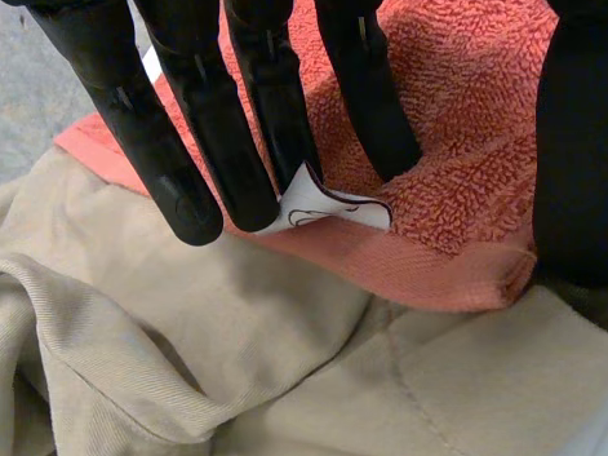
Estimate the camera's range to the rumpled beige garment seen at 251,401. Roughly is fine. 13 cm
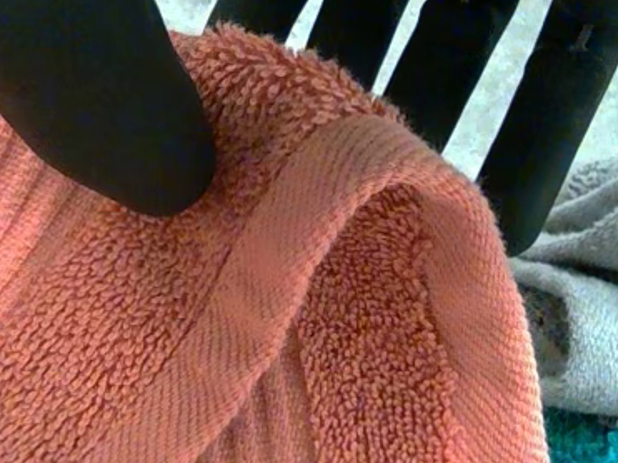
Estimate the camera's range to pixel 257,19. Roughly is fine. 13 cm
